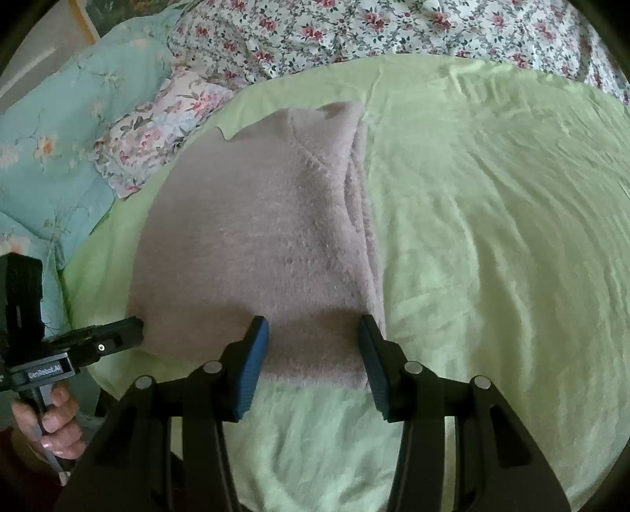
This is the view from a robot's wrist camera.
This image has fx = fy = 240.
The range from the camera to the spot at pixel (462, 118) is 0.233 m.
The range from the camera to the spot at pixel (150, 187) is 0.443 m.
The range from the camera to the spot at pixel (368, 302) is 0.119 m.
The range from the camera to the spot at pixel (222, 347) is 0.132 m.
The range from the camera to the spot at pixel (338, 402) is 0.116 m.
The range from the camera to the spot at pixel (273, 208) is 0.152 m.
